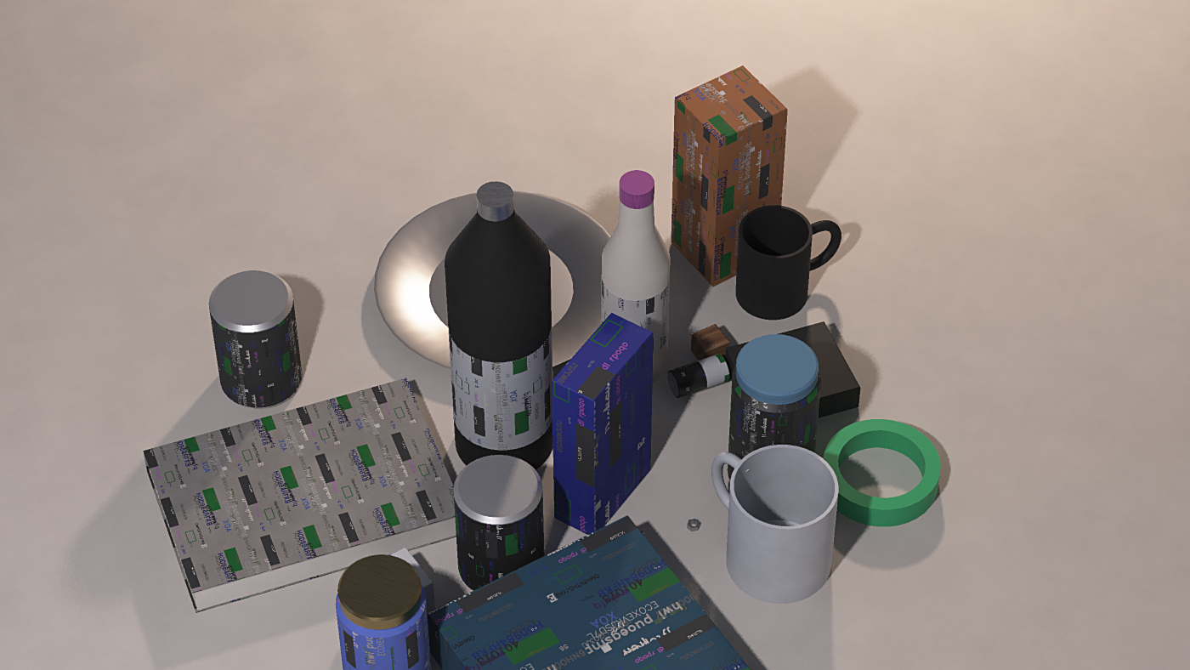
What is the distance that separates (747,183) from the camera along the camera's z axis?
2620 millimetres

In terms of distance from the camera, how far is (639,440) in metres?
2.492

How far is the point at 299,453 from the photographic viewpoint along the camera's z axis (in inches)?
99.41

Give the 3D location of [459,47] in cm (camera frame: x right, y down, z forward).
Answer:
(-13.7, -29.0, 291.7)

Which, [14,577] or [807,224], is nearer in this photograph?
[14,577]

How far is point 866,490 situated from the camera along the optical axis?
253.4 centimetres

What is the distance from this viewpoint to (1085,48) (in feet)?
9.559

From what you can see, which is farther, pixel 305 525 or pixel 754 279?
pixel 754 279

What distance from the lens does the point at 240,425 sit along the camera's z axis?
2547mm

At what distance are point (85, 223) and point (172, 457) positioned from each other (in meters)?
0.334

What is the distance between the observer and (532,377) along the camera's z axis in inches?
96.72

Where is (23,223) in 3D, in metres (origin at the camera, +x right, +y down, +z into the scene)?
(-0.544, -0.106, 2.753)

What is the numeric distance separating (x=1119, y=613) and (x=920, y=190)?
20.43 inches

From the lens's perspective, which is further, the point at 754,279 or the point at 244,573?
the point at 754,279

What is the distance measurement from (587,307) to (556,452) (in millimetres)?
256

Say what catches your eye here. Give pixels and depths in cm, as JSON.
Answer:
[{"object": "box", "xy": [602, 423], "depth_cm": 239.9}, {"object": "cube", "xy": [709, 343], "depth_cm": 261.5}]

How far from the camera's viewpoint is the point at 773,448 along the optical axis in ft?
7.984

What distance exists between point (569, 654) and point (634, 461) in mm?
223
